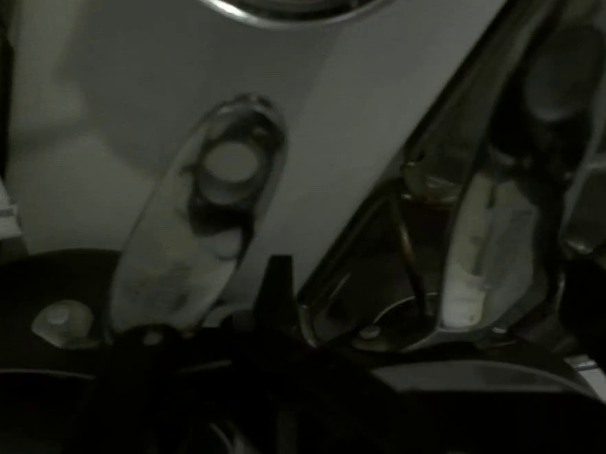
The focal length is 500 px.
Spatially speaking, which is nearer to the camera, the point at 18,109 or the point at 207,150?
the point at 207,150

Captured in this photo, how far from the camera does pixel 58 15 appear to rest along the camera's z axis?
20.3cm

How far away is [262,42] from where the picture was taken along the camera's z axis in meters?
0.21

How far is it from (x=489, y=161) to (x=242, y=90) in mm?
135

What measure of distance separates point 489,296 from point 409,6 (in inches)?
4.53

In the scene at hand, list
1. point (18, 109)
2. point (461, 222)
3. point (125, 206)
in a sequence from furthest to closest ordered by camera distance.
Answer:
point (125, 206) → point (18, 109) → point (461, 222)

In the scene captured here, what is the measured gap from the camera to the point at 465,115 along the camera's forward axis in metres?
0.23

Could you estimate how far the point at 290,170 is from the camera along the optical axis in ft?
0.82

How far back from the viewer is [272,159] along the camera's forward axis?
112mm

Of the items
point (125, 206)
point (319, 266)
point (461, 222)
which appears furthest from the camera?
point (319, 266)

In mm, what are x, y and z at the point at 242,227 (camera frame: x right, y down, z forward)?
(-15, 0, 125)

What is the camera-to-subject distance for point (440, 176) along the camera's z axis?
254 mm

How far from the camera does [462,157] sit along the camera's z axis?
0.26 m

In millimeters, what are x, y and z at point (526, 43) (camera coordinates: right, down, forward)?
(41, -34, 91)

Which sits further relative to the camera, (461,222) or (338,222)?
(338,222)

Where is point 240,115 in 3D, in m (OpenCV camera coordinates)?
(-0.013, -0.023, 0.103)

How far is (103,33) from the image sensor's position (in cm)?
20.7

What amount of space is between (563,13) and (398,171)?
0.17 meters

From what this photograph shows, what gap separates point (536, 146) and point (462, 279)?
5.4cm

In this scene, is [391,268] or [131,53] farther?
[391,268]

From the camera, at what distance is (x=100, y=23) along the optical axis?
0.670 feet

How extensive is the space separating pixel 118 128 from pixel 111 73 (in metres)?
0.03

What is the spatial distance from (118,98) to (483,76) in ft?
0.52
